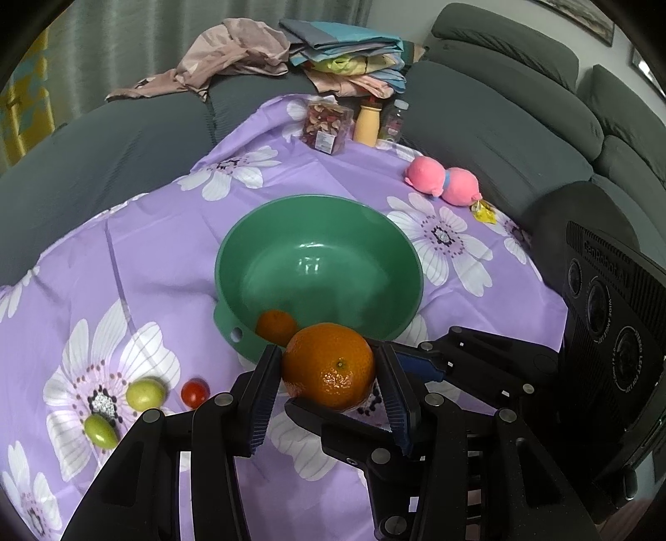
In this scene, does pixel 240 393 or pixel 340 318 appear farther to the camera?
pixel 340 318

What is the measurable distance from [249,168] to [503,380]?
496mm

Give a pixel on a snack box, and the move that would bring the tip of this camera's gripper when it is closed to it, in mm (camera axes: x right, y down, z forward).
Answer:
(325,127), offset (-15, -394, 375)

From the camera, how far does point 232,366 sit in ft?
0.73

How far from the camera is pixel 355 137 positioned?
63.5 cm

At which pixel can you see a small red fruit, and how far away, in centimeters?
(195, 391), 20.2 centimeters

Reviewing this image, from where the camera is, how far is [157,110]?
1.137 ft

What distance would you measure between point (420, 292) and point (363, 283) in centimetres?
10.3

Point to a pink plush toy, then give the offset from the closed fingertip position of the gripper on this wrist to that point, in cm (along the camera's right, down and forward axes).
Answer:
(441,185), offset (23.9, -25.2, 36.4)

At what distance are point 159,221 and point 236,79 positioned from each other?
1.251 feet

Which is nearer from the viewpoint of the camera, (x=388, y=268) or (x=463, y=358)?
(x=463, y=358)

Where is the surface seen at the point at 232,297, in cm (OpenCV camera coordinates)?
(-10.1, 1.2, 24.5)

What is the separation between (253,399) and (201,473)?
35 millimetres

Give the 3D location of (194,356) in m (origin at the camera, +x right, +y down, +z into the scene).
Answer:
(-0.141, 0.072, 0.229)

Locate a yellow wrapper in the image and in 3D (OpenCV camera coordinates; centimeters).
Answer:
(482, 210), at (37.4, -18.5, 53.8)

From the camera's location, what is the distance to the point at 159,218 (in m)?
0.35

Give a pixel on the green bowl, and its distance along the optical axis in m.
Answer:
(374, 233), 0.309 m

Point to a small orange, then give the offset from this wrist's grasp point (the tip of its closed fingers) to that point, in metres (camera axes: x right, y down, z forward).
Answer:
(275, 327), offset (-0.054, 0.006, 0.110)

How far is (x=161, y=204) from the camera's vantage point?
376mm

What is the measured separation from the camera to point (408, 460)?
0.231ft

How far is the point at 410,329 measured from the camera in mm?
292

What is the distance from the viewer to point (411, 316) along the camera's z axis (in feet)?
0.70
